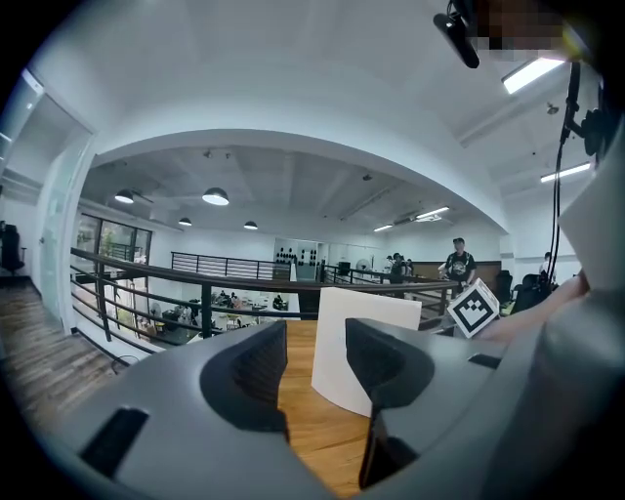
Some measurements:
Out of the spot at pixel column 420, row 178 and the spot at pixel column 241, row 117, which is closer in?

The spot at pixel column 241, row 117

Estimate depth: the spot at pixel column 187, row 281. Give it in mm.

842mm

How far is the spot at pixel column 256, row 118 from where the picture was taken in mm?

956mm

